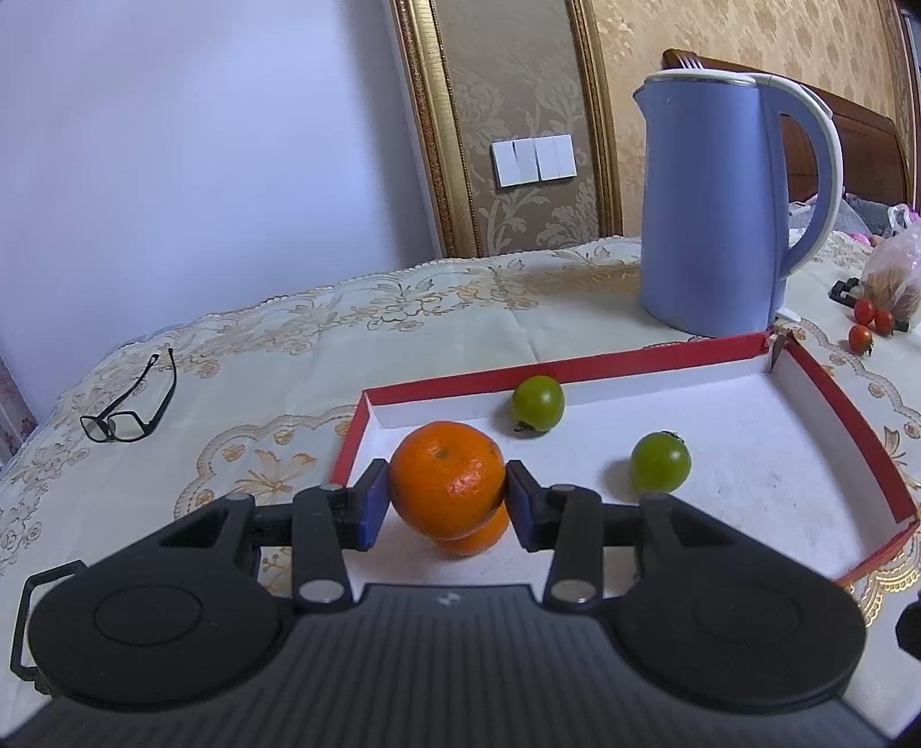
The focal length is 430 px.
[request] Could the gripper sweep through the whole left half of the photo and hit the blue kettle?
[reply] No
[request] If y grows downward from the top of the photo, does the orange mandarin at [442, 472] have a smaller y than the blue kettle?
[reply] No
[request] If I crop a thin strip at a time from the left side, which of the orange mandarin at [442, 472] or the blue kettle stays in the picture longer?
[reply] The blue kettle
